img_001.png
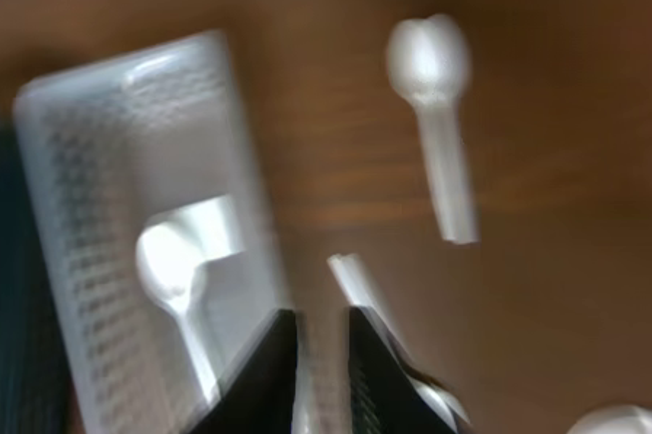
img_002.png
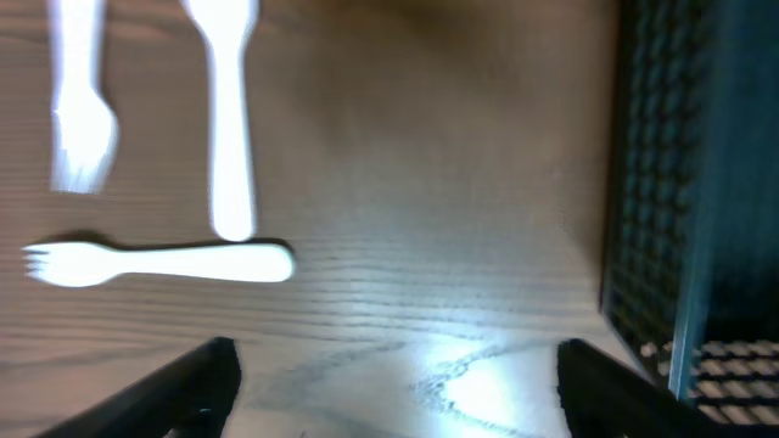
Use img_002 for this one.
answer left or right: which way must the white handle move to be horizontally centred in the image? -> right
